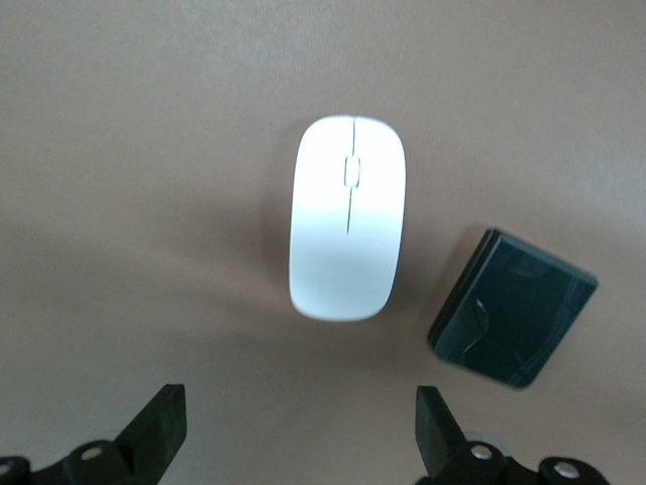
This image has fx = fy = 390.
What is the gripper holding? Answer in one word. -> Nothing
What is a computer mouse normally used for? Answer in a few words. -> Moving a cursor and clicking
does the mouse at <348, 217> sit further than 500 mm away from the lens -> no
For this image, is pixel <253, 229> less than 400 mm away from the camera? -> yes
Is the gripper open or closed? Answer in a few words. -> It is open
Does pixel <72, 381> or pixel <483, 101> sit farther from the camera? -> pixel <72, 381>
